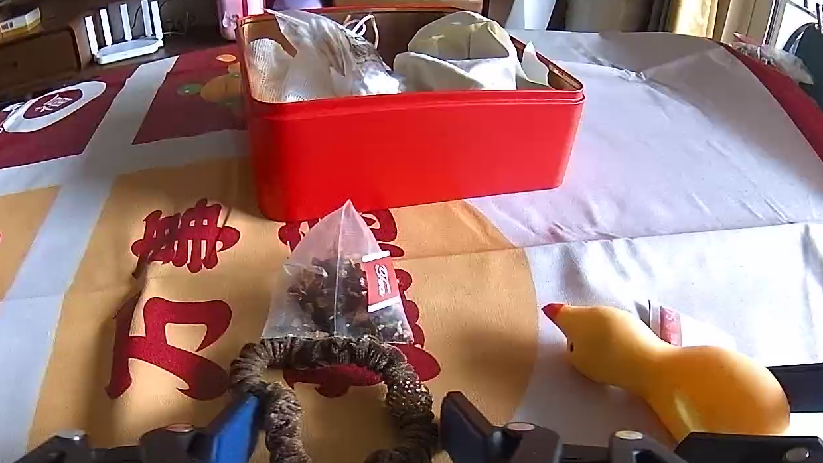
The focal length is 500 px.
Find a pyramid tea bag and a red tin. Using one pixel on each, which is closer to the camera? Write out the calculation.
Pyramid tea bag: at (339, 288), depth ≈ 17.1 cm
Red tin: at (415, 148), depth ≈ 22.6 cm
Comparison: 17.1 < 22.6
Closer to the camera: pyramid tea bag
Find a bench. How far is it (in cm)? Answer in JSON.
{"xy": [654, 162], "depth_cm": 29.8}
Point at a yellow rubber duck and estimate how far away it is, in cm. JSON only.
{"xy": [687, 374], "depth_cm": 13.7}
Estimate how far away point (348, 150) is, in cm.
21.9
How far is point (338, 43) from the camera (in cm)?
25.1
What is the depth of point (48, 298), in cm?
20.1
